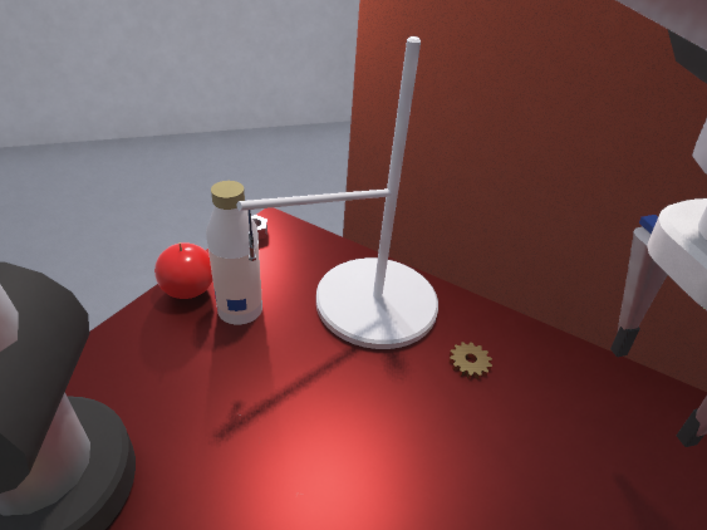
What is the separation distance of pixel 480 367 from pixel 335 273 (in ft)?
0.651

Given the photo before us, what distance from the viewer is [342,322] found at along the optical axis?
53.8 centimetres

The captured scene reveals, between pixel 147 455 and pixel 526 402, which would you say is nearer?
pixel 147 455

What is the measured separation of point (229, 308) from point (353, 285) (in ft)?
0.477

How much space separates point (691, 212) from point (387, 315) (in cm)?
31.4

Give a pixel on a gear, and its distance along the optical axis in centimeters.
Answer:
[467,367], 51.1 centimeters

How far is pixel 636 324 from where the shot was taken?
374mm

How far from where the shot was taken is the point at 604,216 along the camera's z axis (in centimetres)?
72.4

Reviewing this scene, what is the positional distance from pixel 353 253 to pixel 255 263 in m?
0.178

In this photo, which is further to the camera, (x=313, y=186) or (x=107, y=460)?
(x=313, y=186)

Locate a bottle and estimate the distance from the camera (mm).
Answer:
(234, 256), 482 mm

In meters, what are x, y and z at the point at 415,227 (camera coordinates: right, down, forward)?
(0.113, -0.068, 0.916)

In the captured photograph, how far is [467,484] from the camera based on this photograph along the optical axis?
0.424 meters

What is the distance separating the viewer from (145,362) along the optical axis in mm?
495

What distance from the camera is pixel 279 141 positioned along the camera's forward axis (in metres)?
2.772

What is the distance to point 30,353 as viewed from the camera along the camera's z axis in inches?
11.38

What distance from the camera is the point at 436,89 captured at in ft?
2.478

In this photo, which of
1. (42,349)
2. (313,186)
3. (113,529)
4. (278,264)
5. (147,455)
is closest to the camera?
(42,349)

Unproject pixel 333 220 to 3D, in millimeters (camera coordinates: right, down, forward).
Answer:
(-90, -200, 2226)
